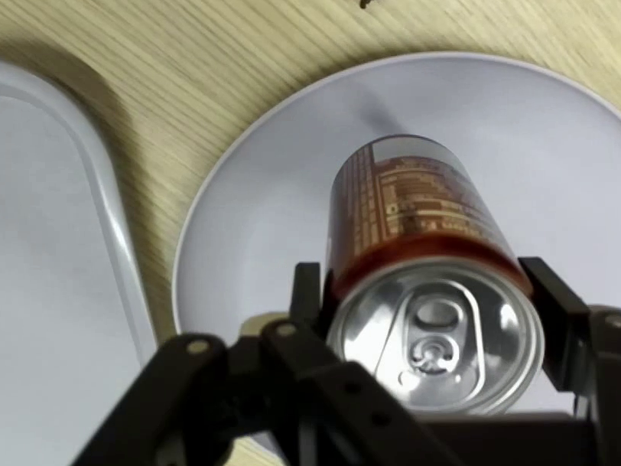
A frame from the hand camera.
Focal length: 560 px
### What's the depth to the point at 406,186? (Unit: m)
0.167m.

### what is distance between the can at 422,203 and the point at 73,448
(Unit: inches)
12.3in.

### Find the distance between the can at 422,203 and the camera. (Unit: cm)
15.6cm.

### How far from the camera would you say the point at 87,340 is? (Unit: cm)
32.4cm.

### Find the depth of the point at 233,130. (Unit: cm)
27.2cm.

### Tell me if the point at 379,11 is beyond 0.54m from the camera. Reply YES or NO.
NO.

